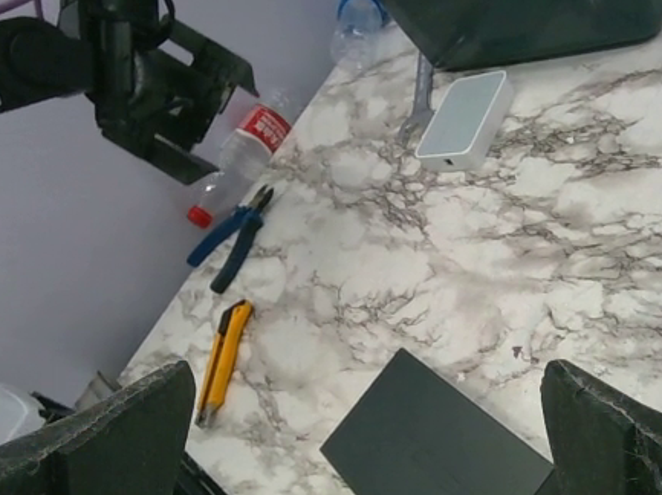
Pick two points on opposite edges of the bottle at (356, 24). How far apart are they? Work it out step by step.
Actual size ≈ 5.9 cm
Endpoints: (338, 19), (379, 32)
Size in the image = √((379 - 338)² + (32 - 19)²) = 43 px
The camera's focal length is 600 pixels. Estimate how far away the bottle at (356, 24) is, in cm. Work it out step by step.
Distance from the camera = focal length × actual size / size in the image = 600 × 5.9 / 43 = 82.3 cm
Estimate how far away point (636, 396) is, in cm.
35.2
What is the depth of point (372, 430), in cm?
42.8
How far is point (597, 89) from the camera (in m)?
0.512
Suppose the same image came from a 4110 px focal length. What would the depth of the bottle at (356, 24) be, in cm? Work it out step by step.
Distance from the camera = focal length × actual size / size in the image = 4110 × 5.9 / 43 = 563.9 cm
